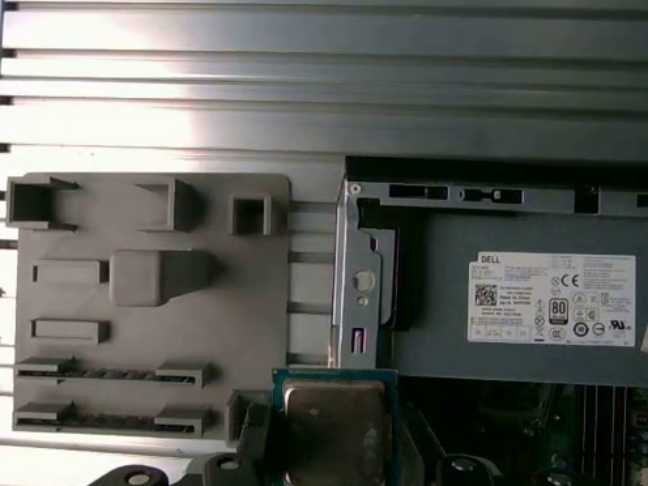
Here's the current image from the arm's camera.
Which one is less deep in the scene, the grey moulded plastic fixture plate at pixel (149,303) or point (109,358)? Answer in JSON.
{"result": "grey moulded plastic fixture plate at pixel (149,303)"}
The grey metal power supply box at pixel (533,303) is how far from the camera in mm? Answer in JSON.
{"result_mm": 249}
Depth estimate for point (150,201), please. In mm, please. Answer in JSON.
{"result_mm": 402}
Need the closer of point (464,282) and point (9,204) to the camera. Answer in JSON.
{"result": "point (464,282)"}
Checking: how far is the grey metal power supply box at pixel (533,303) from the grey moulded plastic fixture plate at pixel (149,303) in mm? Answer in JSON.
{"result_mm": 189}
